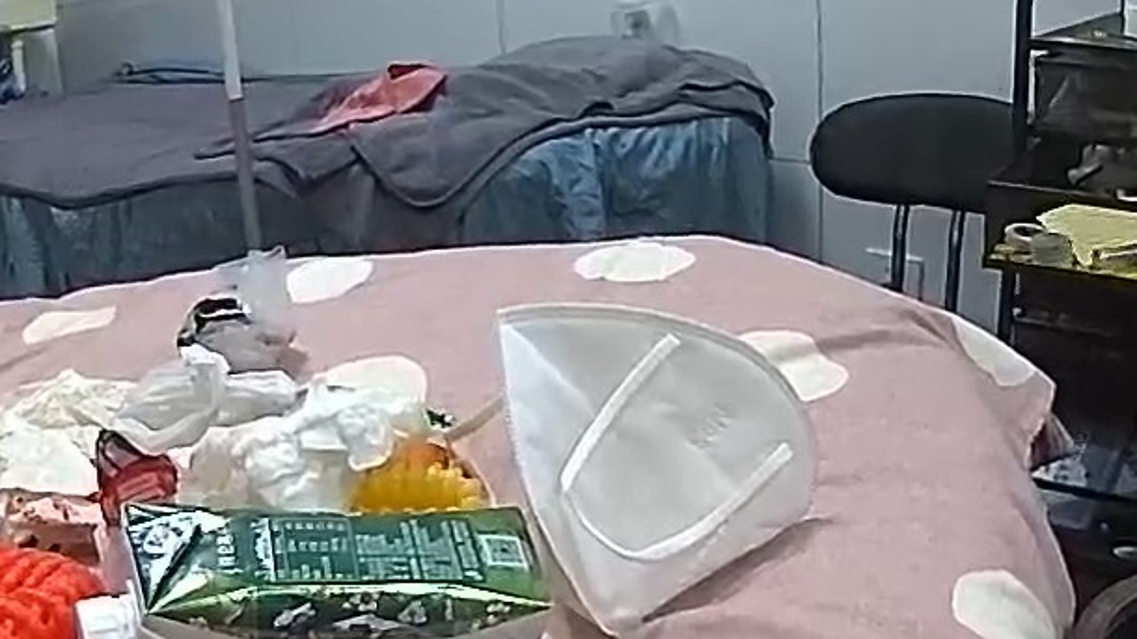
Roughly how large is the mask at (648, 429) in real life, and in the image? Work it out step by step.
Actual size ≈ 9.5 cm
Edges: (581, 306), (723, 564)
Apparent size = √((723 - 581)² + (564 - 306)²) = 294 px
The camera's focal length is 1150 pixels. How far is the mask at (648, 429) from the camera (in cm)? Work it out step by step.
Distance = focal length × actual size / apparent size = 1150 × 9.5 / 294 = 37.2 cm
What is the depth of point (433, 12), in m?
1.936
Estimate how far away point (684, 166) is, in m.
1.274
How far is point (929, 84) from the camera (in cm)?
142.9
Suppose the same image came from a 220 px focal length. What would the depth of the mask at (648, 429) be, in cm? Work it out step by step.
Distance = focal length × actual size / apparent size = 220 × 9.5 / 294 = 7.1 cm
